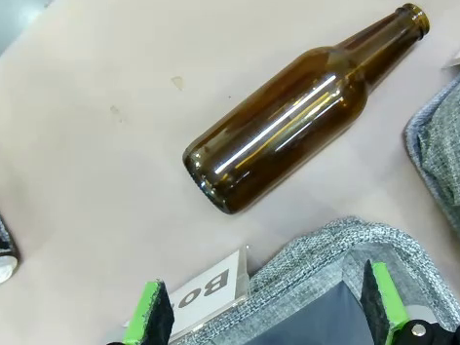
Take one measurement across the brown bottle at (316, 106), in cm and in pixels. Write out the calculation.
Physical size ≈ 5.4 cm
Endpoints: (285, 67), (340, 135)
Size in the image = √((340 - 285)² + (135 - 67)²) = 87 px
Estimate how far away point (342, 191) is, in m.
0.230
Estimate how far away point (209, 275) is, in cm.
23.4
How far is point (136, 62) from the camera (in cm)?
28.4
